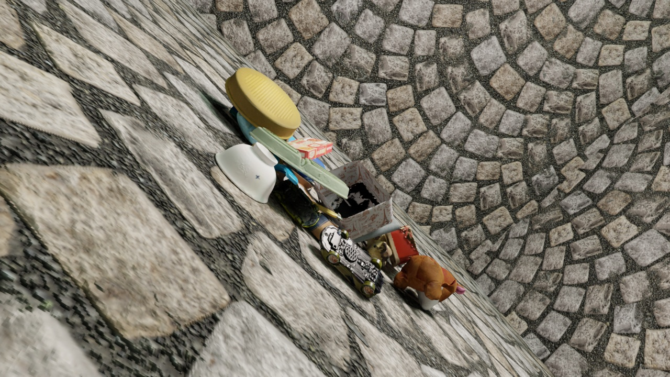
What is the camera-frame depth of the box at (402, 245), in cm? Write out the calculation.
Opposite edges: (395, 230), (405, 262)
True span parallel to the image plane ≈ 8.8 cm
Apparent span = √((405 - 395)² + (262 - 230)²) = 34 px
Focal length ≈ 480 px
Depth = focal length · true span / apparent span = 480 · 8.8 / 34 = 124.2 cm
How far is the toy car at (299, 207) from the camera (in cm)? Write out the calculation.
Opposite edges: (279, 182), (314, 226)
True span parallel to the image plane ≈ 10.5 cm
Apparent span = √((314 - 279)² + (226 - 182)²) = 56 px
Depth = focal length · true span / apparent span = 480 · 10.5 / 56 = 90.0 cm
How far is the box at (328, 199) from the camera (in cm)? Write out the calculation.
Opposite edges: (331, 169), (383, 226)
True span parallel to the image plane ≈ 17.6 cm
Apparent span = √((383 - 331)² + (226 - 169)²) = 77 px
Depth = focal length · true span / apparent span = 480 · 17.6 / 77 = 109.7 cm
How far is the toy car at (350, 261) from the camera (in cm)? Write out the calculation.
Opposite edges: (321, 233), (381, 289)
True span parallel to the image plane ≈ 14.6 cm
Apparent span = √((381 - 321)² + (289 - 233)²) = 82 px
Depth = focal length · true span / apparent span = 480 · 14.6 / 82 = 85.5 cm
